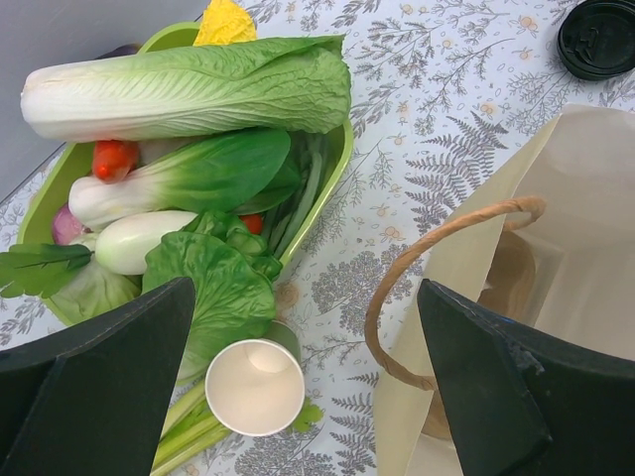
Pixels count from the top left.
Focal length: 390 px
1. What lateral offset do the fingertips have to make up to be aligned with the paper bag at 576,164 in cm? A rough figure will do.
15 cm to the right.
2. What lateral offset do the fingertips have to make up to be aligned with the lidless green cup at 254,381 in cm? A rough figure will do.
6 cm to the left.
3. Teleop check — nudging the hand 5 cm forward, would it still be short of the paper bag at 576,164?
yes
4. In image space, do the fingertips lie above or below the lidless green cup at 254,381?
In the frame, the fingertips are above the lidless green cup at 254,381.
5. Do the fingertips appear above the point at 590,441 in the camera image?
Yes.
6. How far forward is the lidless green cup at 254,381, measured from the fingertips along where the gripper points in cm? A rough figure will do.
Close to 7 cm.
